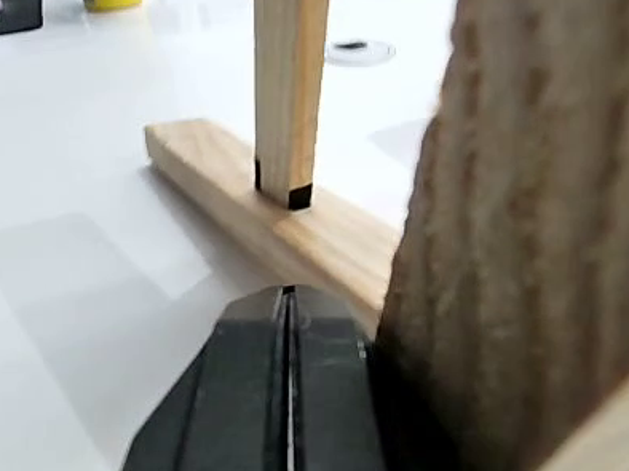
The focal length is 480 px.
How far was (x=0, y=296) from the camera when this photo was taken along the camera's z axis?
0.181 meters

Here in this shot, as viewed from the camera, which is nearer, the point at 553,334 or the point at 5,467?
the point at 553,334

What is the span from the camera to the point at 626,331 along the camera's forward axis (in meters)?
0.053

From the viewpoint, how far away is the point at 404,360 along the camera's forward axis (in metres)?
0.074

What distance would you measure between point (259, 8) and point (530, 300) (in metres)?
0.136

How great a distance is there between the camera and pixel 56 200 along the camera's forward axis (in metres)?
0.235

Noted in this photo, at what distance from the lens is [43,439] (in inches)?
5.19

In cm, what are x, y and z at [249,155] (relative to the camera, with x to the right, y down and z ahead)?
(-3.0, -3.6, 22.2)

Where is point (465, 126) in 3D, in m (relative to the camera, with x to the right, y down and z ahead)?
(0.019, -0.013, 0.063)

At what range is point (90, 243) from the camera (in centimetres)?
20.6

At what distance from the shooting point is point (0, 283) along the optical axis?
0.610ft

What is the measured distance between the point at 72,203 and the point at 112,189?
0.020 meters

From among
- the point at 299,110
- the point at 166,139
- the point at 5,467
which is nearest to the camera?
the point at 5,467

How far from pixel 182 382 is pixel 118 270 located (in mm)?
139

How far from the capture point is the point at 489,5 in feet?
0.187

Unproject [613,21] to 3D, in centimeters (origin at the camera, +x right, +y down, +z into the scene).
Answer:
(2.7, -2.0, 4.8)

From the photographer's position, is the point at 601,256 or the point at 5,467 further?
the point at 5,467

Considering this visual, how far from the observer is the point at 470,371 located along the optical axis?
0.210 ft

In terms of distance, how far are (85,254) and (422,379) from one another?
0.567 feet

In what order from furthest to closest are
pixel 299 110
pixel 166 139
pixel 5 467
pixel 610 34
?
1. pixel 166 139
2. pixel 299 110
3. pixel 5 467
4. pixel 610 34

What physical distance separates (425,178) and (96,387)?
0.127m

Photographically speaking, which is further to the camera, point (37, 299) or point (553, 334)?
point (37, 299)
